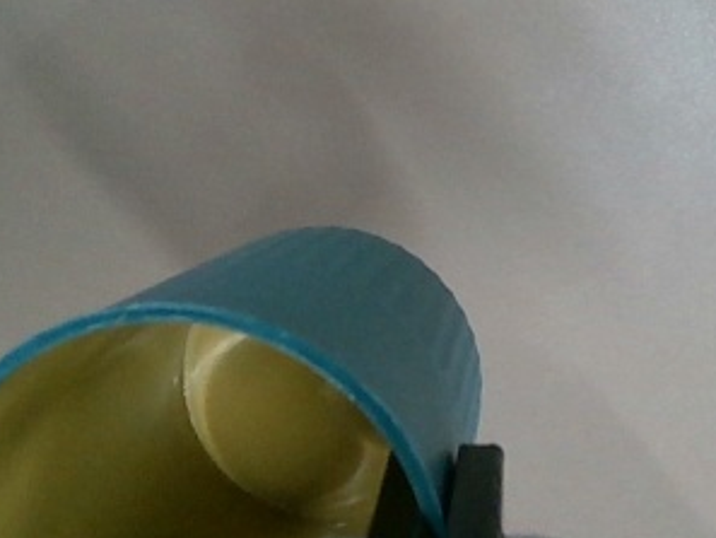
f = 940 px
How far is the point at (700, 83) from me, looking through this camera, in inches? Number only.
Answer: 11.4
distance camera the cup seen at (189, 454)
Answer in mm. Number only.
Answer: 218
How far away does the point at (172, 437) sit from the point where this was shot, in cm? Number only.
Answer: 21.5
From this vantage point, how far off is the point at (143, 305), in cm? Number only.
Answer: 14.1
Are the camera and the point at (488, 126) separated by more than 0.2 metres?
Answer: yes
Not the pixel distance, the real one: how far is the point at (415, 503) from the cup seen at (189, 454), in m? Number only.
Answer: 0.087
